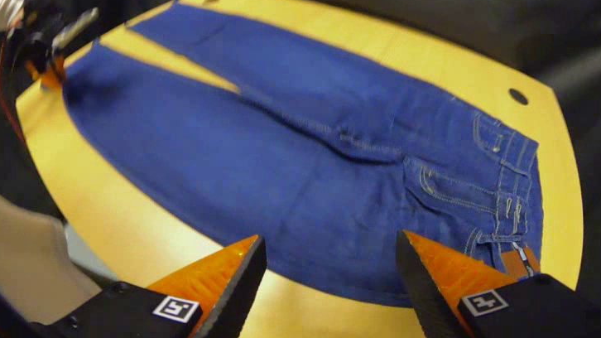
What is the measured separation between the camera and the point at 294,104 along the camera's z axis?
352mm

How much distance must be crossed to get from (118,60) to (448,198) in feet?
2.05

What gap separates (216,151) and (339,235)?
0.17m

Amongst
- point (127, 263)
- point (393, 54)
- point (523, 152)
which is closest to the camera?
point (127, 263)

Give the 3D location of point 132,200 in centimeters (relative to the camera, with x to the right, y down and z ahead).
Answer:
(-19.4, 5.0, 26.0)

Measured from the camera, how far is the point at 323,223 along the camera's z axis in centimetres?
25.8

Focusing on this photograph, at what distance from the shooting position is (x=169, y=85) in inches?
14.37

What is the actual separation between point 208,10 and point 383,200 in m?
0.62

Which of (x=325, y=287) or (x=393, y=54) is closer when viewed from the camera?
(x=325, y=287)

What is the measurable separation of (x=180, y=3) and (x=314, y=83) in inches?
21.00

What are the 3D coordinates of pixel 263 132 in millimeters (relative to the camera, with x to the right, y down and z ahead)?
(-46, -49, 322)

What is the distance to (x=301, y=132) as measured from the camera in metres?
0.32

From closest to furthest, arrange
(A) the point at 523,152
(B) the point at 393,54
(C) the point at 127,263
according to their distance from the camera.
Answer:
(C) the point at 127,263, (A) the point at 523,152, (B) the point at 393,54

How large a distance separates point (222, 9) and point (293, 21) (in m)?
0.20

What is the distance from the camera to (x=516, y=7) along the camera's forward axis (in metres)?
0.34

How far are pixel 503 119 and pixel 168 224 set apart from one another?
53.0cm

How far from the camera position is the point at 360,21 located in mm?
527

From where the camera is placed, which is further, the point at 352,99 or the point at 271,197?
the point at 352,99

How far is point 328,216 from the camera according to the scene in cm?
26.2

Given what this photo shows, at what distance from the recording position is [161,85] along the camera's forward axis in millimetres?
364

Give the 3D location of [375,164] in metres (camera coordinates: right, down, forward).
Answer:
(0.086, -0.005, 0.299)

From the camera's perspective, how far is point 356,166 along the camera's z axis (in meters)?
0.30
